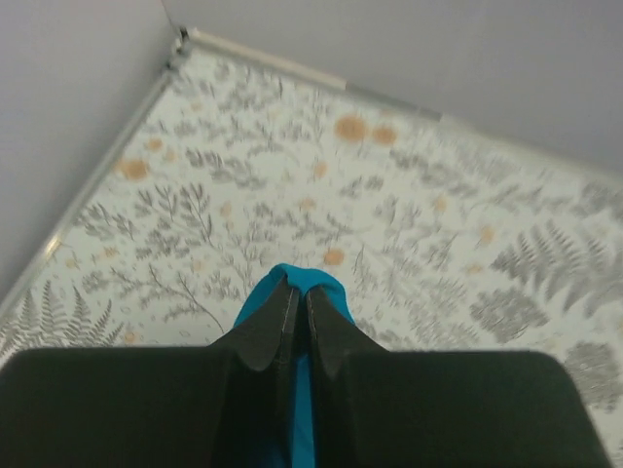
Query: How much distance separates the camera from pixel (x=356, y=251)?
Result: 400 mm
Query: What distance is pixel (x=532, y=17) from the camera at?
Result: 335 mm
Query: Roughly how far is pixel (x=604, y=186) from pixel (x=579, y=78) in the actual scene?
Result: 133 mm
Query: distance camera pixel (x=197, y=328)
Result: 373 mm
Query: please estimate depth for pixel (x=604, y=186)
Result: 424 mm
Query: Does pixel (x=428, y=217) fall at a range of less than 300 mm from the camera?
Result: nope
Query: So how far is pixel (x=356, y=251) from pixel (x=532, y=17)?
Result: 265 mm
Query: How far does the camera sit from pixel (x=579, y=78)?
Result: 365 mm
